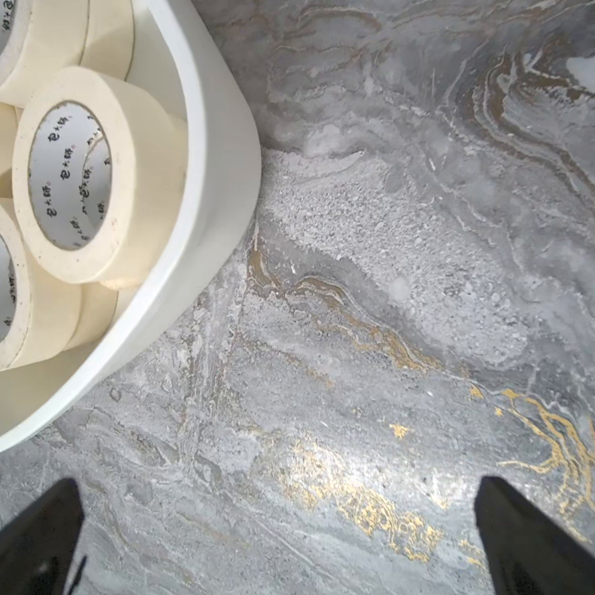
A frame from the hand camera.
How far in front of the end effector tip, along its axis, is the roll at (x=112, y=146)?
Estimated 15.1 centimetres.
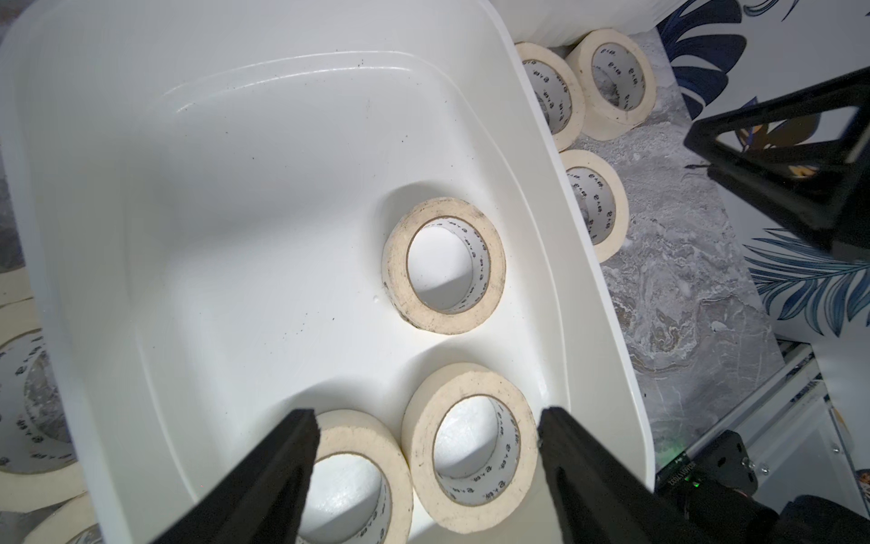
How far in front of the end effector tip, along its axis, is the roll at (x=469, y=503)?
Estimated 7.2 centimetres.
